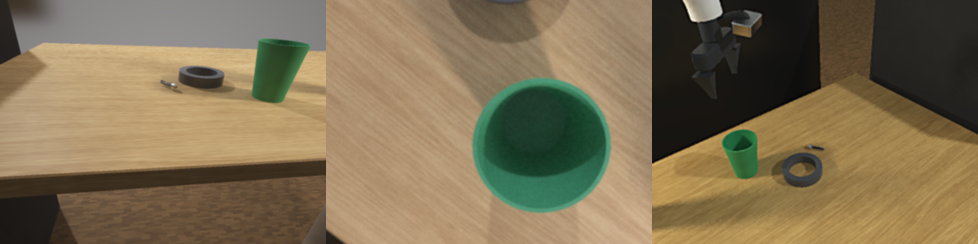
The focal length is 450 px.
Figure out whether the cup seen at (541, 144) or the point at (532, 192) is nearer the camera. -> the point at (532, 192)
Can you measure the point at (368, 138) to the cup seen at (541, 144) (centimetres)? -> about 15.7 centimeters
does the point at (411, 144) sit further than 30 centimeters away from the lens -> yes
